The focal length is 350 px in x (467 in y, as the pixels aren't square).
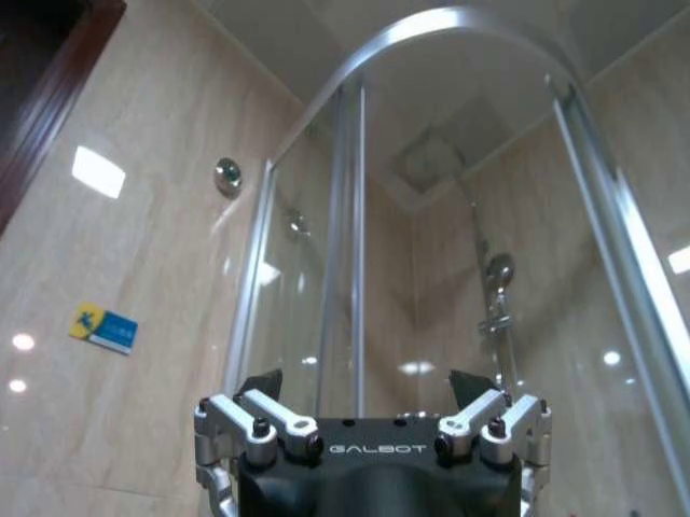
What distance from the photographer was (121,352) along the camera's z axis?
2.506ft

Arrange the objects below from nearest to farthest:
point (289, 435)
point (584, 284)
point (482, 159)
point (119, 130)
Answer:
point (289, 435) → point (119, 130) → point (584, 284) → point (482, 159)

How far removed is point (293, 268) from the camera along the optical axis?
111.0 centimetres

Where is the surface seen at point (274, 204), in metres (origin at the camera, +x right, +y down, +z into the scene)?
(-0.244, -0.151, 1.162)

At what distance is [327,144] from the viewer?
1.017 m

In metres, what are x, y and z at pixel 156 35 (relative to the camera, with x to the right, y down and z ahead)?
(-0.605, -0.545, 1.100)

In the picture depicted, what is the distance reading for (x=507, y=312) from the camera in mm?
1257

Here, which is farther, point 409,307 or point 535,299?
point 409,307

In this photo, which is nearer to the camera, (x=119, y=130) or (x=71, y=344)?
(x=71, y=344)

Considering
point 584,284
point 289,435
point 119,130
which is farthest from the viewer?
point 584,284

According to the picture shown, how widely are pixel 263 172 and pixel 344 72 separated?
397mm

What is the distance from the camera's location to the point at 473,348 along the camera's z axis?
1314mm

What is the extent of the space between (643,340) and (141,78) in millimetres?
1306

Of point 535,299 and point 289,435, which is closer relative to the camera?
point 289,435

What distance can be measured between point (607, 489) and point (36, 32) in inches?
70.11

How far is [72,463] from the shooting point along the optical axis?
25.84 inches

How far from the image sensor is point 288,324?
1.030 m

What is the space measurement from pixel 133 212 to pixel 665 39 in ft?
5.568

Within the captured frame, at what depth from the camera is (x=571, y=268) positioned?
3.726 feet

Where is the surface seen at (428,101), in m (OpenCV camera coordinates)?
(0.322, -0.490, 1.400)

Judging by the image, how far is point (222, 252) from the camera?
1.023 meters

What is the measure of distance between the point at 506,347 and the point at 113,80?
4.485 ft

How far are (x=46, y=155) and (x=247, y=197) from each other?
504 millimetres
